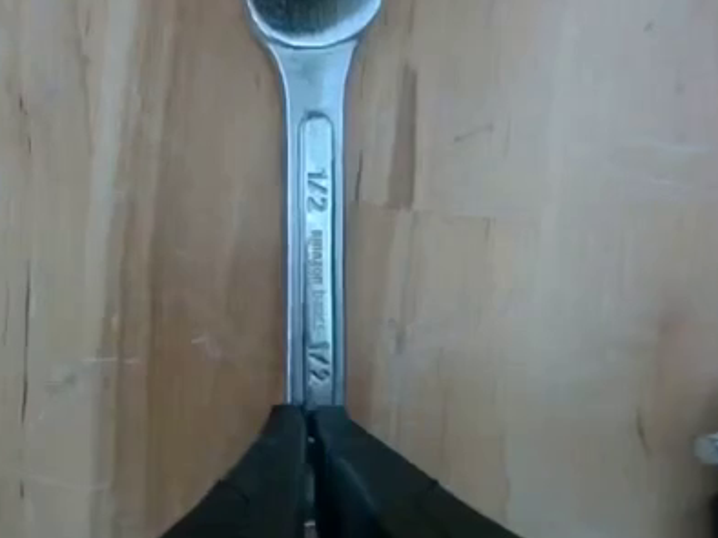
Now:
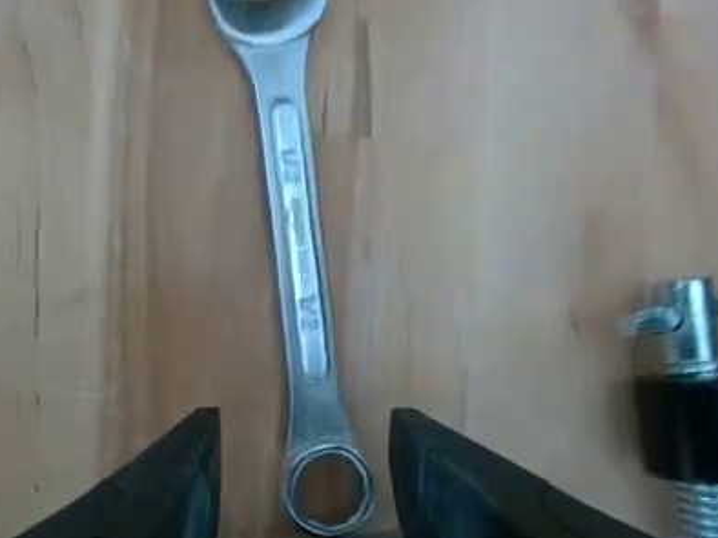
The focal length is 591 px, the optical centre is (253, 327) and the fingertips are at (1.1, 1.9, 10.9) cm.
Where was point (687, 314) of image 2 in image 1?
out of view
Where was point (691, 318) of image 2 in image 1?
out of view
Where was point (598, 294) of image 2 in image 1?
[673, 408]
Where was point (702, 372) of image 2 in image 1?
out of view
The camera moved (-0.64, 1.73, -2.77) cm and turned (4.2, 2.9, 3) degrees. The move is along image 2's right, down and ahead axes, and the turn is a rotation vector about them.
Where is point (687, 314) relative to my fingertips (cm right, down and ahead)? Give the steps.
Same point in image 1: out of view, so can't triangulate
Depth by eye: about 12.3 cm
Right of the camera: about 9.2 cm
Down from the camera: about -0.3 cm
Offset = (right, down, depth) - fingertips = (9.2, -0.3, 12.3) - (1.1, 1.9, 10.9) = (8.1, -2.2, 1.4) cm
Is that point where the fingertips would close? no
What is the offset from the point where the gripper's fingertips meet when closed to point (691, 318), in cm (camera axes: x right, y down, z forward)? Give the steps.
Same point in image 1: out of view, so can't triangulate
Depth by eye: about 12.2 cm
Right of the camera: about 9.2 cm
Down from the camera: about -0.2 cm
Offset = (right, down, depth) - fingertips = (9.2, -0.2, 12.2) - (1.1, 1.9, 10.9) = (8.1, -2.1, 1.3) cm
Is that point where the fingertips would close? no
